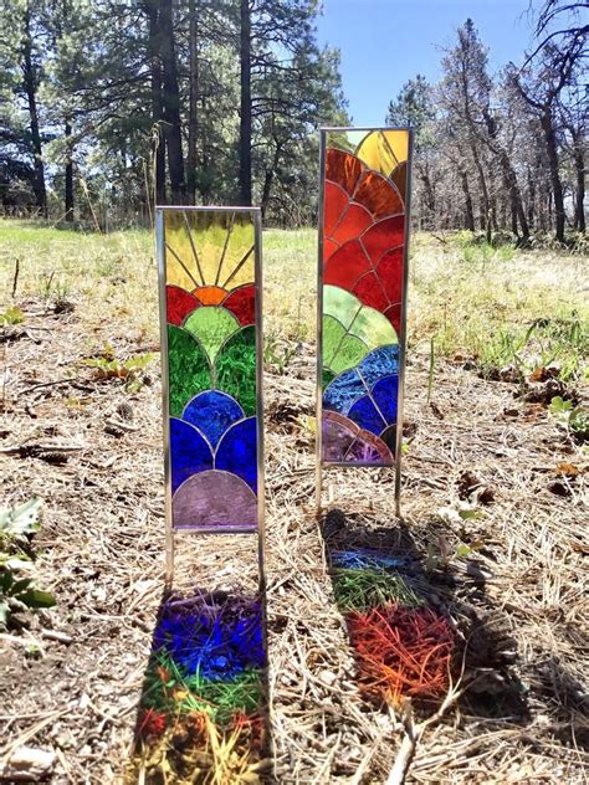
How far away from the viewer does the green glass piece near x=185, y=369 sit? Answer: roughly 1.054 m
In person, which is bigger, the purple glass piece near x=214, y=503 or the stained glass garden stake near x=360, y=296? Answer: the stained glass garden stake
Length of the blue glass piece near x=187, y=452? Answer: roughly 0.086 m
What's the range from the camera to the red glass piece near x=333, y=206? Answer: roughly 1.182 m
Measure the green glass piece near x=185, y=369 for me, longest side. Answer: roughly 0.104 m
